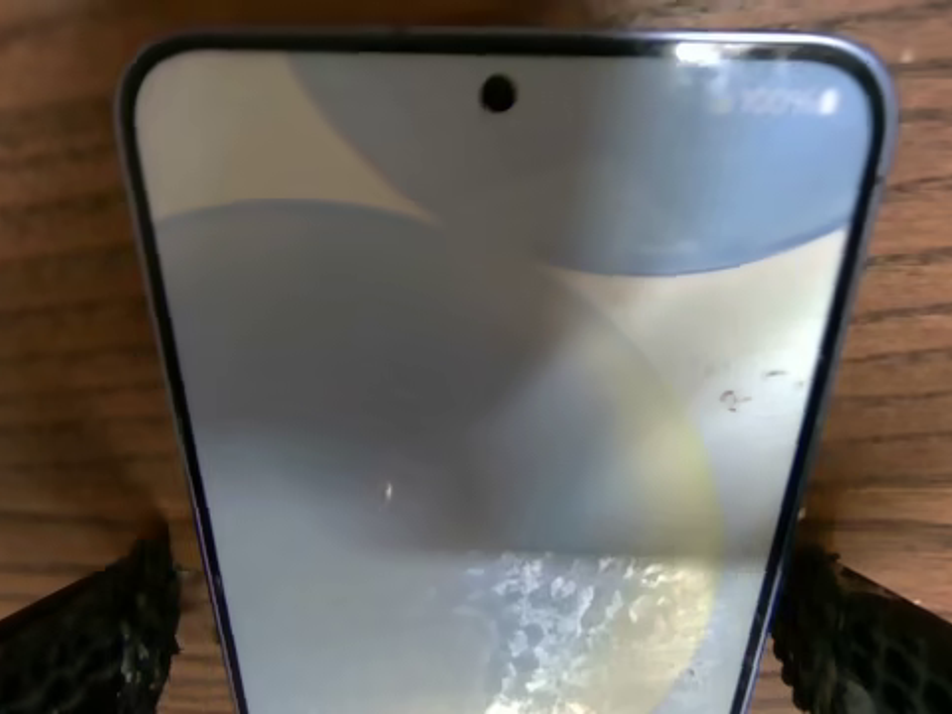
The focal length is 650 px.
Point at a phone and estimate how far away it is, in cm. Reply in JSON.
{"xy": [500, 238], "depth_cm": 7.0}
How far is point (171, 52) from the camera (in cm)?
6.6
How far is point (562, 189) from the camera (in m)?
0.068
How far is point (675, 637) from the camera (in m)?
0.094
